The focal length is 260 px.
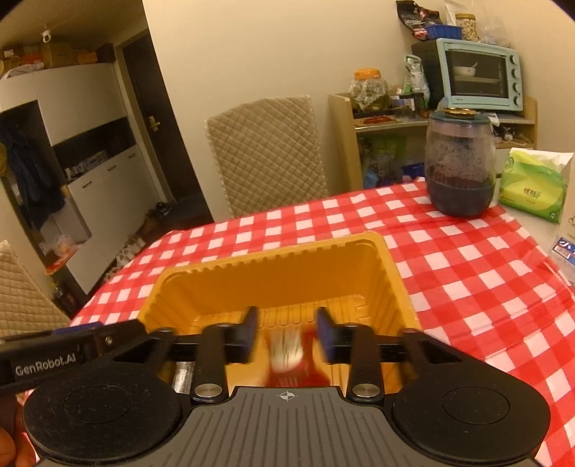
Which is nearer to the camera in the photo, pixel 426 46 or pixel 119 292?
pixel 119 292

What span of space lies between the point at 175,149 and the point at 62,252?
1772mm

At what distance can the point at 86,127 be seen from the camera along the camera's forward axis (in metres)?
1.812

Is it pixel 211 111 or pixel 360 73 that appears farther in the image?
pixel 211 111

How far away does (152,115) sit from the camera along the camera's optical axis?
2.598 meters

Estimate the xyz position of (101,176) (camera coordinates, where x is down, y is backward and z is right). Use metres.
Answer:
(-0.683, -2.029, -1.755)

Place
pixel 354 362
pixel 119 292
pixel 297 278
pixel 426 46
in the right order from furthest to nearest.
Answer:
pixel 426 46
pixel 119 292
pixel 297 278
pixel 354 362

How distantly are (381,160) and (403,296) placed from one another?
116.8 cm

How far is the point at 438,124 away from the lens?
332 mm

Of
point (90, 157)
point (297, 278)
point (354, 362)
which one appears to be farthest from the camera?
point (90, 157)

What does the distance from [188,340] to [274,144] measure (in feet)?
3.418

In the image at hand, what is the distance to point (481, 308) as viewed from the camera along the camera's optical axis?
23.7 cm

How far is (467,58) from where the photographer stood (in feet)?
2.262

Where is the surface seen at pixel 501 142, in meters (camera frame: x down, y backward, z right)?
(-0.455, -0.804, 0.918)

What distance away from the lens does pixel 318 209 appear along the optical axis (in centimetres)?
50.6

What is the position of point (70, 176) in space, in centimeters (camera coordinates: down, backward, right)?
(-65.1, -177.5, -196.4)

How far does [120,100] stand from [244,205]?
253.9cm

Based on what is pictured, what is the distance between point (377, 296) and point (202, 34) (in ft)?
4.458

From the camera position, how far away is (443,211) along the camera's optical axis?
39.1cm

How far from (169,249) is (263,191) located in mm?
658

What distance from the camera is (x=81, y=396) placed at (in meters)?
0.043

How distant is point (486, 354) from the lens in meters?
0.193

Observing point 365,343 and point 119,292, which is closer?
point 365,343
